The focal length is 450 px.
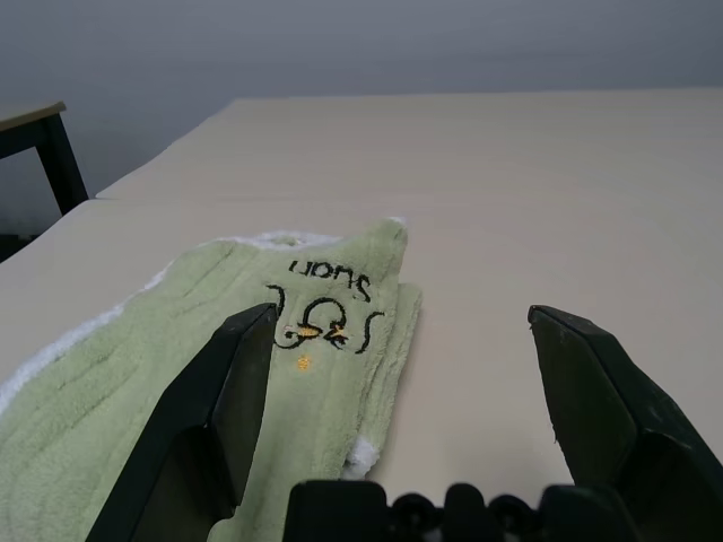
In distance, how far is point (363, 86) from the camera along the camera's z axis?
1032mm

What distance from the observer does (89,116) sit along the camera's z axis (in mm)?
1304

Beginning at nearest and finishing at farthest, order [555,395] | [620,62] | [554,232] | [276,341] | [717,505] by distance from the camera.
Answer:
[717,505]
[555,395]
[276,341]
[554,232]
[620,62]

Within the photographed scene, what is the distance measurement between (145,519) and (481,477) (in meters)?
0.143

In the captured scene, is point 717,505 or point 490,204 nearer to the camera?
point 717,505

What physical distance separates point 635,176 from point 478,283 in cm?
30.3

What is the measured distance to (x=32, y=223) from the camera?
1.593 meters

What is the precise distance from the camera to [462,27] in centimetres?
92.2

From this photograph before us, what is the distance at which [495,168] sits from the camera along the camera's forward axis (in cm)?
51.5

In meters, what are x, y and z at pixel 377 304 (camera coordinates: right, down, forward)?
(0.008, 0.014, 0.205)

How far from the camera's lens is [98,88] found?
4.079 feet

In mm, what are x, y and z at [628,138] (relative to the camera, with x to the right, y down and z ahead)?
(371, -188, 612)

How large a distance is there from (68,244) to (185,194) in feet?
0.433

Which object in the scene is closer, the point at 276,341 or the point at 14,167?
the point at 276,341

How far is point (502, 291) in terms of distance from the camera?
287 mm

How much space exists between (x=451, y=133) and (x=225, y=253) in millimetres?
516

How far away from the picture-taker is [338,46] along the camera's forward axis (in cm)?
100.1
